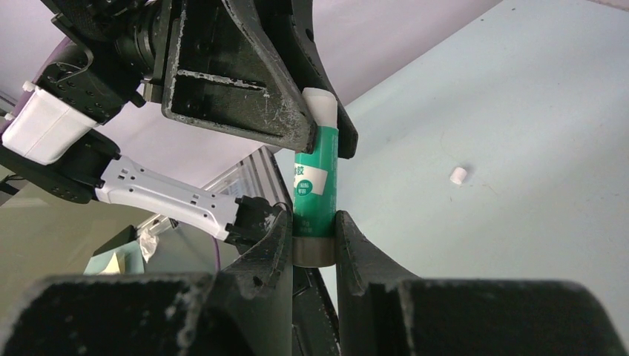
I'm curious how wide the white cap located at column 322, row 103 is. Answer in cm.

1.3 centimetres

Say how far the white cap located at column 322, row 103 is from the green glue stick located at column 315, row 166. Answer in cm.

2.7 centimetres

